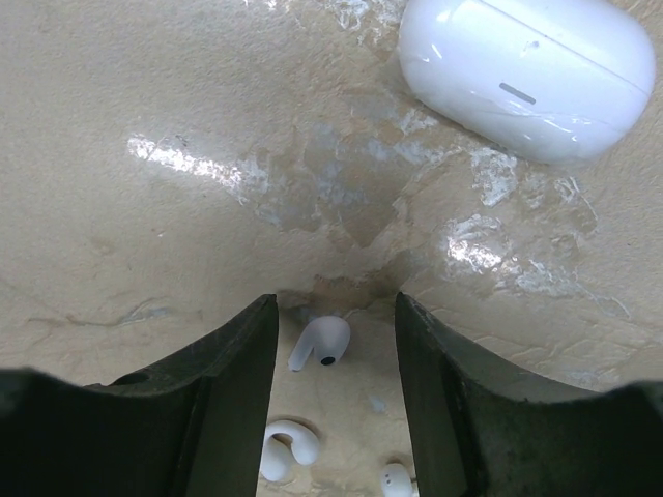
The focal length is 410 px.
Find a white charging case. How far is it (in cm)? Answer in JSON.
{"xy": [549, 78], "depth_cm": 9.8}
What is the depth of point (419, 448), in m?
0.105
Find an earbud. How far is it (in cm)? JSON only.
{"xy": [325, 337], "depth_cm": 15.3}
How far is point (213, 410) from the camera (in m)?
0.073
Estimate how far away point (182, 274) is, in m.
0.155
